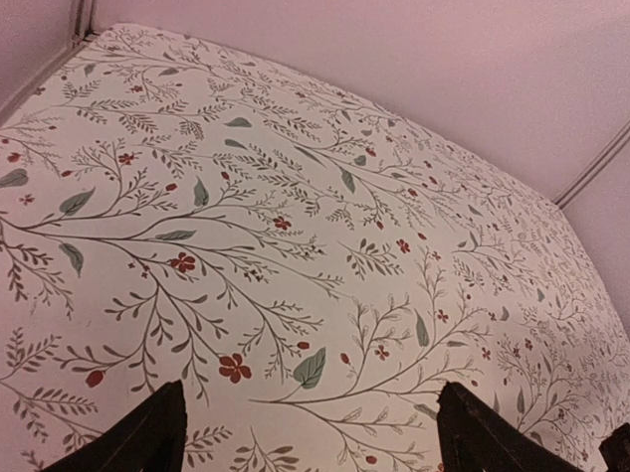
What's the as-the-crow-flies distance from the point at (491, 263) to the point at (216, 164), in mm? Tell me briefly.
I get 342 mm.

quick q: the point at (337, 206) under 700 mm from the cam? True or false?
True.

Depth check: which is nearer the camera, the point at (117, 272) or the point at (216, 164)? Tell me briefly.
The point at (117, 272) is closest.

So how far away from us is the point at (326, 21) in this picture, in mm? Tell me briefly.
The depth is 440 mm.

